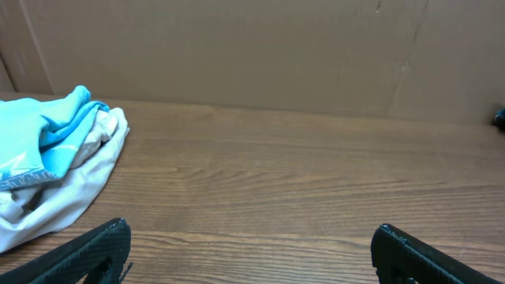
<question>What is the current distance between the fingertips and the cloth at [41, 208]? Answer in a sentence.</question>
<answer>From the fingertips, the distance to the cloth at [41, 208] comes to 10.5 in.</answer>
